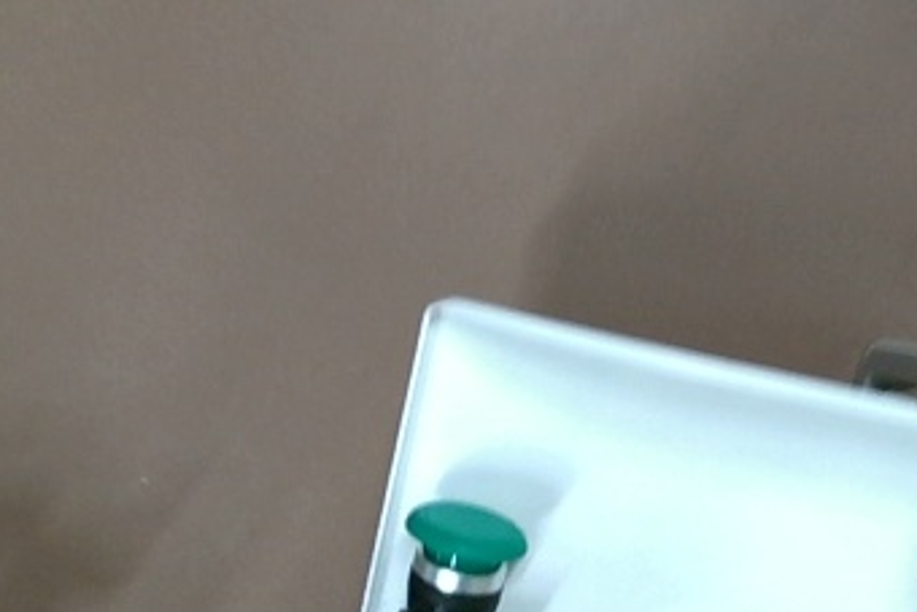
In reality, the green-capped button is 0.033 m wide.
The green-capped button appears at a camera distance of 0.306 m.
